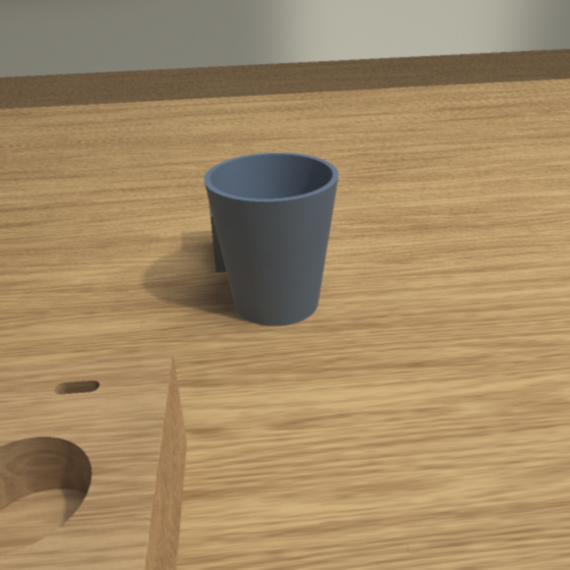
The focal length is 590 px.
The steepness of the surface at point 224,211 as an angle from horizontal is 82 degrees.
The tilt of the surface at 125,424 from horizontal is 0 degrees.
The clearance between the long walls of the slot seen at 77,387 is 6 millimetres.
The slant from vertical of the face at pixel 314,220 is 8 degrees.
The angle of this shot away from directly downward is 59 degrees.
